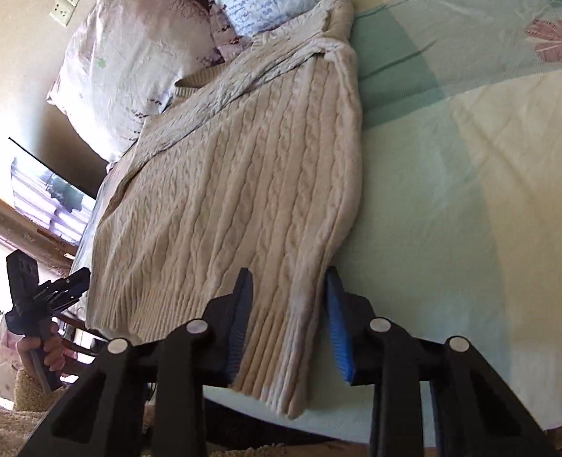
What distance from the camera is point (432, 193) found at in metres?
0.114

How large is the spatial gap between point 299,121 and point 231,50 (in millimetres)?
333

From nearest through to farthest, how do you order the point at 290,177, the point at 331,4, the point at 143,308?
the point at 290,177
the point at 143,308
the point at 331,4

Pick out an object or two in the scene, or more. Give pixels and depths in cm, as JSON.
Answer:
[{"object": "bed", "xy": [486, 187], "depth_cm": 9.7}, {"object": "sweater", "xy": [227, 196], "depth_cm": 20.9}]

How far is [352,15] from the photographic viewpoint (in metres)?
0.241

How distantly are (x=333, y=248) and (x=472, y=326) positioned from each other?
74 millimetres

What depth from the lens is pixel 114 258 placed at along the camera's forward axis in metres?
0.310

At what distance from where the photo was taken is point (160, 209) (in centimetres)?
29.1

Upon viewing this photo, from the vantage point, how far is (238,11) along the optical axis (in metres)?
0.342

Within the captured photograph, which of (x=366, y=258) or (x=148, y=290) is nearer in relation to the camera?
(x=366, y=258)

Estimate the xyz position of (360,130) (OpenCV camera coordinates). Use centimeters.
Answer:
(4.9, -6.0, 15.3)

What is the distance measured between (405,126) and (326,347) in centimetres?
12.9

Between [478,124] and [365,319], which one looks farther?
[478,124]

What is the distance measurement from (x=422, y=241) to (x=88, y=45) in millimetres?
656

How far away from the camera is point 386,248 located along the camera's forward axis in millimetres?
118

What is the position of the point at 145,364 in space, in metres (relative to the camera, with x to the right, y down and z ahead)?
(-0.042, 0.043, 0.068)

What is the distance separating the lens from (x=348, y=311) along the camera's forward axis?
0.089 metres

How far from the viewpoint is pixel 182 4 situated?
1.112 ft
